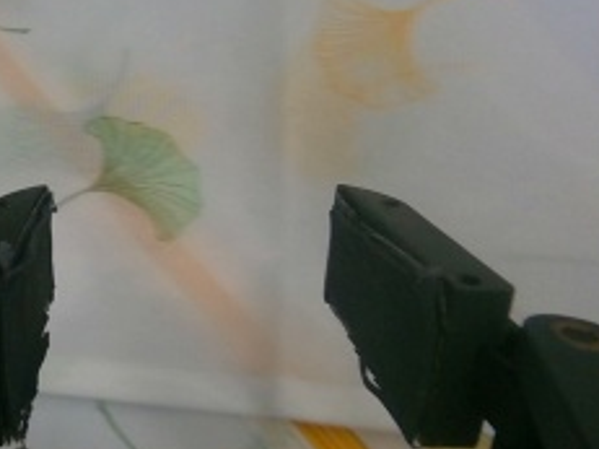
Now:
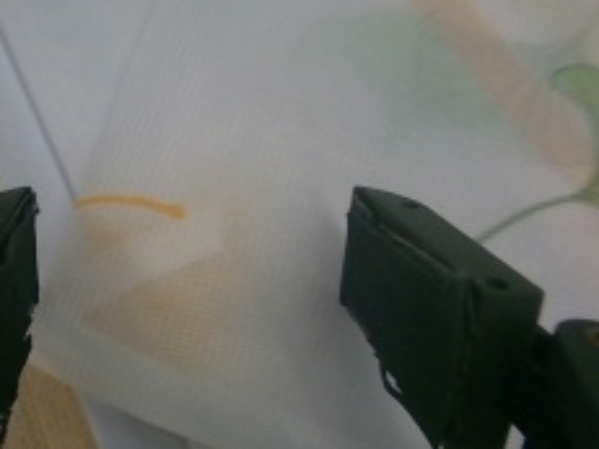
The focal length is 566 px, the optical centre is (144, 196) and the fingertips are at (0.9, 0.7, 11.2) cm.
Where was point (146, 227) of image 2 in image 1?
out of view
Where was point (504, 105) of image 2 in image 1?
[58, 147]
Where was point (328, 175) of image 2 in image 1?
out of view
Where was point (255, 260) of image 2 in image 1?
out of view
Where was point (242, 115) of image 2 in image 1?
out of view
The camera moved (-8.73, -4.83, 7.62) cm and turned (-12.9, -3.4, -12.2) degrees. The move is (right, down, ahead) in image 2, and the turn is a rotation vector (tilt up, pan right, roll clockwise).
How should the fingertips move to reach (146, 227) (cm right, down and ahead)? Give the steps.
Same point in image 1: out of view, so can't triangulate
Estimated depth: about 11.8 cm
Right of the camera = (x - centre x) * depth / focal length = (146 - 144) * 11.8 / 566 = 0.0 cm
Down from the camera = (y - centre y) * depth / focal length = (227 - 196) * 11.8 / 566 = 0.6 cm
Offset = (right, down, depth) - fingertips = (0.0, 0.6, 11.8) - (0.9, 0.7, 11.2) = (-0.9, -0.1, 0.6) cm
Between the fingers? maybe
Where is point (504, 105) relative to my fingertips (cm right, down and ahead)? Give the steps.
Same point in image 1: (58, 147)
Lens distortion: small
Corrected for the turn = (58, 147) rotated by (12.9, 3.4, 12.2) degrees = (115, 1)
Disparity in x = 115 - 504 = -389 px
Pixels from centre = 115 - 144 = -29 px
Depth = (focal length * move right - pixels from centre * move ahead) / disparity = (566 * (-8.73) - (-29) * 7.62) / (-389) = (-4941.18 - (-220.98)) / (-389) = -4720.2 / (-389) = 12.1 cm
Right of the camera = (x - centre x) * depth / focal length = (504 - 144) * 12.1 / 566 = 7.7 cm
Down from the camera = (y - centre y) * depth / focal length = (105 - 196) * 12.1 / 566 = -1.9 cm
Offset = (right, down, depth) - fingertips = (7.7, -1.9, 12.1) - (0.9, 0.7, 11.2) = (6.8, -2.6, 0.9) cm
Between the fingers? no
